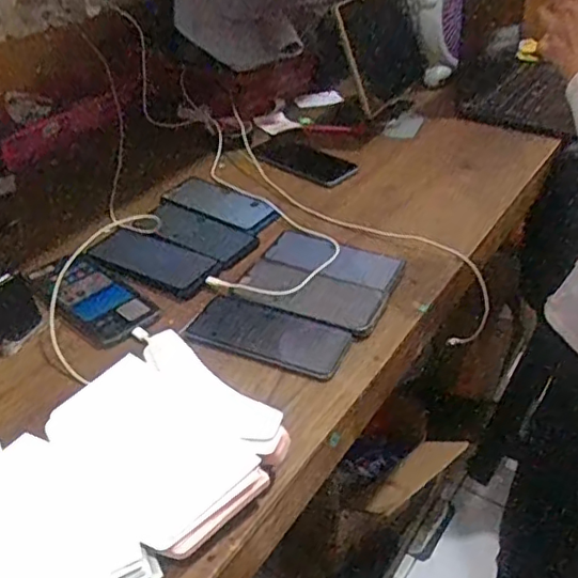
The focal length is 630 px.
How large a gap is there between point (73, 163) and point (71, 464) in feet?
1.829

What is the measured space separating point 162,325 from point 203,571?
0.924 feet

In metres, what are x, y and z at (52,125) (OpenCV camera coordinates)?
(-0.336, -0.229, 0.923)

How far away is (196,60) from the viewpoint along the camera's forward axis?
1.024 m

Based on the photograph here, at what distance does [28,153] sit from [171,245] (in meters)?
0.319

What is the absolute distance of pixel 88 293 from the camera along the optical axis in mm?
699

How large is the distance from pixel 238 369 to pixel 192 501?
7.01 inches

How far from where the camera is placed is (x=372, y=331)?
25.91 inches

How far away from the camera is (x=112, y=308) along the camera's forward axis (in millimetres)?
689

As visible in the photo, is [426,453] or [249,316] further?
[426,453]

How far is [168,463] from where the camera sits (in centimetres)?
50.4

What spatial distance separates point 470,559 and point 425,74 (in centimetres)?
94.6

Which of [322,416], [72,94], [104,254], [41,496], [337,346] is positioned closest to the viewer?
[41,496]

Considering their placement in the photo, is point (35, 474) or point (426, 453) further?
point (426, 453)

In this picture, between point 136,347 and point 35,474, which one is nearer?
point 35,474

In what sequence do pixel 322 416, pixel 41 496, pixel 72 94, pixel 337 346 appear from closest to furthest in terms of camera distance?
pixel 41 496 → pixel 322 416 → pixel 337 346 → pixel 72 94

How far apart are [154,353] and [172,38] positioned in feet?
2.075

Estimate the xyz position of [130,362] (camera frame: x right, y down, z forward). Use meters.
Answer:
(-0.145, 0.068, 0.571)

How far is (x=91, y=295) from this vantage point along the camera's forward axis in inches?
27.46

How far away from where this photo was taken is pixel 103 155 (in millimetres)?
931

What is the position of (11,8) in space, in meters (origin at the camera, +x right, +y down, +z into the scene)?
(-0.370, -0.369, 0.878)

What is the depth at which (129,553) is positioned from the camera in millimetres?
435

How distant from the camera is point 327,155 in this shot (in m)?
1.005
